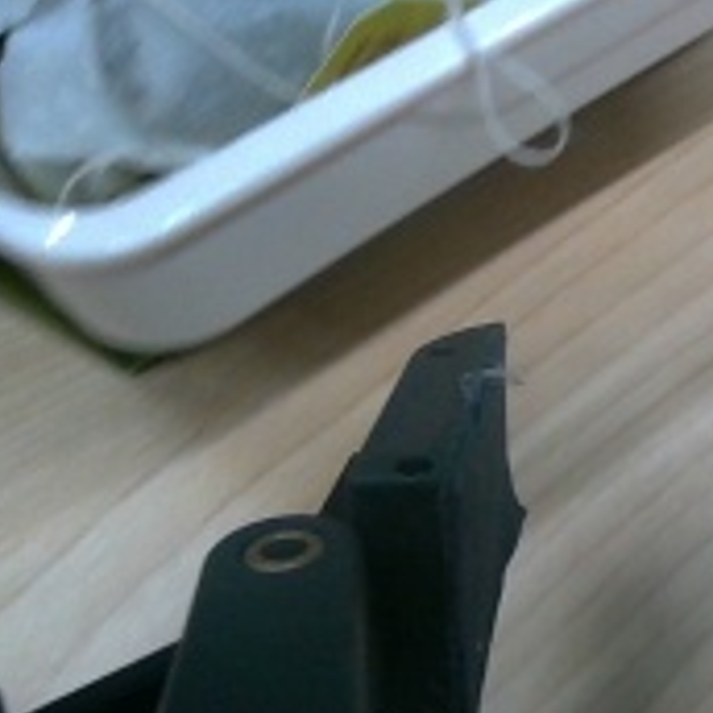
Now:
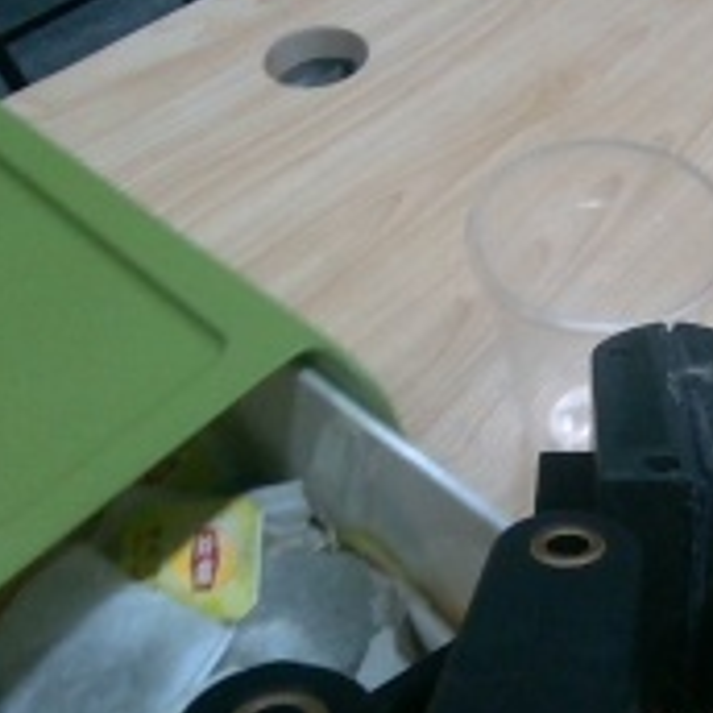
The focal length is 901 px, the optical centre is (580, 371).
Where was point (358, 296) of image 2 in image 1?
out of view
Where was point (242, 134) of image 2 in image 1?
out of view
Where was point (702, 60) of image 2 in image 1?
out of view
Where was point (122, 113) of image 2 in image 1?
out of view
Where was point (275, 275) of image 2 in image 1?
out of view
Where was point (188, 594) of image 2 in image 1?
out of view
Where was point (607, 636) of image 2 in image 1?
on the gripper
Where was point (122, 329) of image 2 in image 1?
out of view
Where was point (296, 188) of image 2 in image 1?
out of view
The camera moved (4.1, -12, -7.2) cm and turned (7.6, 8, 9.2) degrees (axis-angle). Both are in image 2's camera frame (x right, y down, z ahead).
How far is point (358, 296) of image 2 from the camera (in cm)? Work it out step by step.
Match in image 1: out of view, so can't triangulate
Estimated depth ≈ 34.6 cm
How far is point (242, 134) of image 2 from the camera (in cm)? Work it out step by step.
Match in image 1: out of view, so can't triangulate
Estimated depth ≈ 40.1 cm
